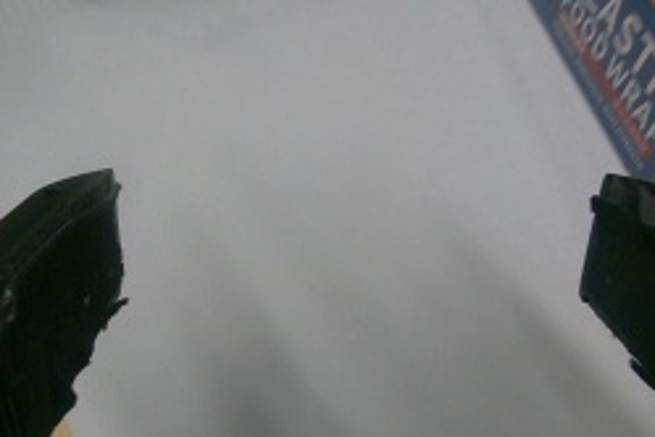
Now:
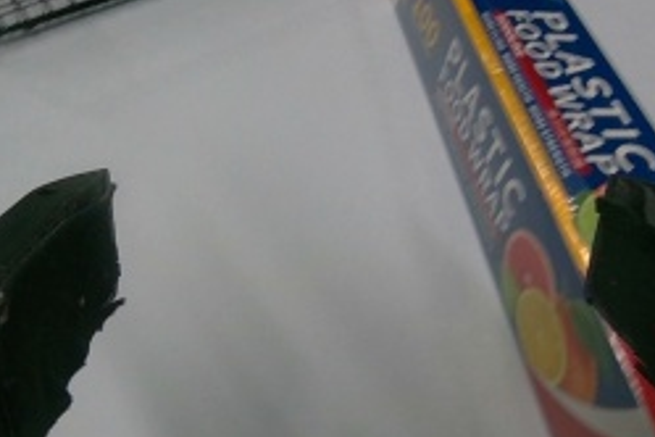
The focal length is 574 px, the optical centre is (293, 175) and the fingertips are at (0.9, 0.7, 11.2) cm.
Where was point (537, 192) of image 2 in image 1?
out of view
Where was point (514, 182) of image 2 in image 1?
out of view
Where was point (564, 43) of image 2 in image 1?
out of view
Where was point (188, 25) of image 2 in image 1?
out of view
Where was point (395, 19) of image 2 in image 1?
out of view
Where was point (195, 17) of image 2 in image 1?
out of view
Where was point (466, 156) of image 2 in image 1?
[603, 75]
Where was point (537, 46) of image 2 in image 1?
out of view
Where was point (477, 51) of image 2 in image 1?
out of view
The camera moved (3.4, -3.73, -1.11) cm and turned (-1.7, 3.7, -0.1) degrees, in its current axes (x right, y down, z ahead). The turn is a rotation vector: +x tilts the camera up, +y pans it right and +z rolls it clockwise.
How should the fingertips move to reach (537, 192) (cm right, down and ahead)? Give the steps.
Match in image 1: out of view, so can't triangulate
Depth by eye ≈ 18.9 cm
Right of the camera = (x - centre x) * depth / focal length = (537 - 293) * 18.9 / 574 = 8.0 cm
Down from the camera = (y - centre y) * depth / focal length = (192 - 175) * 18.9 / 574 = 0.6 cm
From the fingertips = (right, down, depth) - fingertips = (8.0, 0.6, 18.9) - (0.9, 0.7, 11.2) = (7.1, -0.1, 7.7) cm
Between the fingers? no
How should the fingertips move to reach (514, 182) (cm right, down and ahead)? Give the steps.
Match in image 1: out of view, so can't triangulate
Depth by eye ≈ 20.3 cm
Right of the camera = (x - centre x) * depth / focal length = (514 - 293) * 20.3 / 574 = 7.8 cm
Down from the camera = (y - centre y) * depth / focal length = (182 - 175) * 20.3 / 574 = 0.2 cm
From the fingertips = (right, down, depth) - fingertips = (7.8, 0.2, 20.3) - (0.9, 0.7, 11.2) = (6.9, -0.5, 9.1) cm
Between the fingers? no
